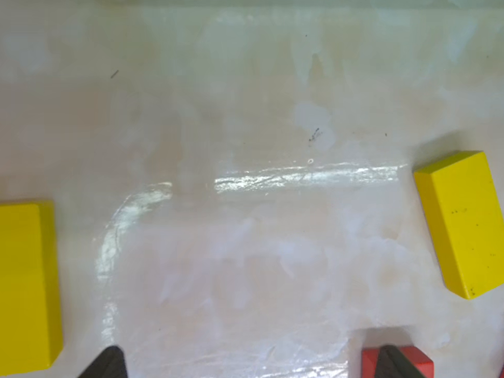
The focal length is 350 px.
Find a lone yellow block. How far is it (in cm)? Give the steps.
Position in the image: (7, 291)
Opposite edges: (3, 203), (16, 373)
Size in the image = √((16 - 3)² + (373 - 203)²) = 170 px
Real size ≈ 6.1 cm
Distance = focal length · real size / size in the image = 350 · 6.1 / 170 = 12.6 cm
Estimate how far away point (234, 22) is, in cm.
16.0
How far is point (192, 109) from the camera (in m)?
0.16
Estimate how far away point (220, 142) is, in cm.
16.0
